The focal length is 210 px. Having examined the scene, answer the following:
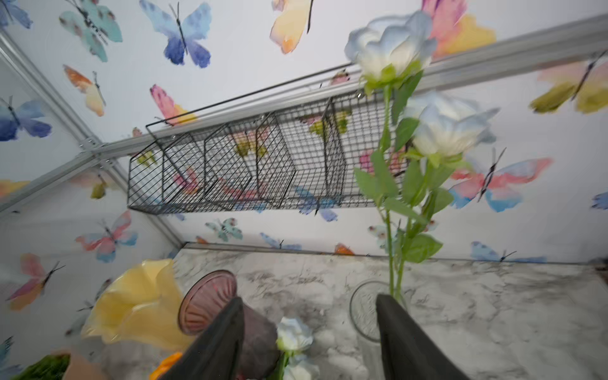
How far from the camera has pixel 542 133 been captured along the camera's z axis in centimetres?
33.3

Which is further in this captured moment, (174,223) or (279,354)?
(174,223)

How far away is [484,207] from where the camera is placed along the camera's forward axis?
1.370 ft

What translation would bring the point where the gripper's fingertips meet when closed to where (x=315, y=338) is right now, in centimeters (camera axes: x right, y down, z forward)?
(2.1, 24.5, 35.3)

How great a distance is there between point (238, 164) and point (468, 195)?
1.650 feet

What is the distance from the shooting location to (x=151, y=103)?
0.499 m

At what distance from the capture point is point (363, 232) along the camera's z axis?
0.541m

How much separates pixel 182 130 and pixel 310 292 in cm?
46.6

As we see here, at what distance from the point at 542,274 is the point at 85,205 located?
1.122m

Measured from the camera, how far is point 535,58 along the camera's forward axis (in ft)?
0.867

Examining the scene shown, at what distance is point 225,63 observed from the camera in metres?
0.403

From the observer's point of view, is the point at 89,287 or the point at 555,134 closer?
the point at 555,134

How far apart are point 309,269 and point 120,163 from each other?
2.123 feet

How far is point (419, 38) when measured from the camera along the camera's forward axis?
184 millimetres

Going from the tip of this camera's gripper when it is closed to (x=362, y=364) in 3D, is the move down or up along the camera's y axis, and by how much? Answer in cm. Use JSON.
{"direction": "down", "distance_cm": 25.5}

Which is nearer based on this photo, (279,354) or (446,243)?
(279,354)

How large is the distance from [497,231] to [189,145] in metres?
0.708

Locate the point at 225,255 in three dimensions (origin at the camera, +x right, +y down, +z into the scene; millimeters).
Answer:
(-267, 209, 709)

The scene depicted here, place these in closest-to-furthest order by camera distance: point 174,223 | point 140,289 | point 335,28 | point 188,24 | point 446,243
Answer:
1. point 335,28
2. point 188,24
3. point 140,289
4. point 446,243
5. point 174,223

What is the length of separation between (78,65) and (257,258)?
0.619 meters

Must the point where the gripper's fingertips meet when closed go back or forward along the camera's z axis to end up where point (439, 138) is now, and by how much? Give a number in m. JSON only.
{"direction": "forward", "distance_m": 0.100}

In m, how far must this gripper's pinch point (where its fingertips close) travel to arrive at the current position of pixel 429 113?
0.187

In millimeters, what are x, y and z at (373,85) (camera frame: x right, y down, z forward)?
(71, -101, 224)

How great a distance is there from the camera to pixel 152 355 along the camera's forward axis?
52.3 cm

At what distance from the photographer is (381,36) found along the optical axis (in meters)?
0.194

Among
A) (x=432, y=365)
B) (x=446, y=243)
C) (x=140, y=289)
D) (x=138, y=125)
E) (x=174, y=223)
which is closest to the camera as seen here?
(x=432, y=365)

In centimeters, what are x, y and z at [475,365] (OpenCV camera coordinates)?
(28.0, 27.3, 35.0)
